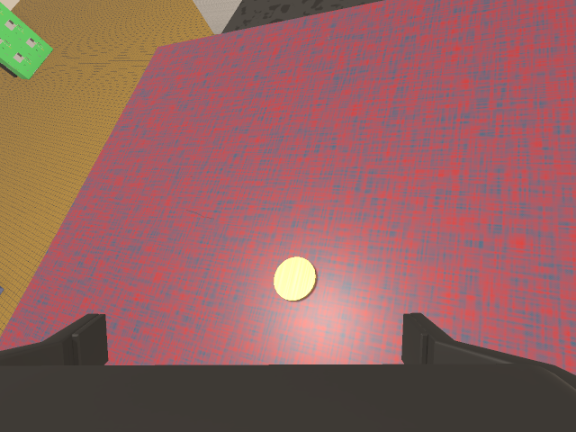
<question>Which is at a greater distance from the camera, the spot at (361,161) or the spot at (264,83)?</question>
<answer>spot at (264,83)</answer>
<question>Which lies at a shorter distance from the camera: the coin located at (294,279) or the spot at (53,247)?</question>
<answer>coin located at (294,279)</answer>
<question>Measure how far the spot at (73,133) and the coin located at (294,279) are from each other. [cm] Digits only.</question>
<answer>208.6</answer>
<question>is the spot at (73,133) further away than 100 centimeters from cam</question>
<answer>Yes</answer>
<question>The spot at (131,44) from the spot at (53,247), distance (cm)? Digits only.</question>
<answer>219.1</answer>
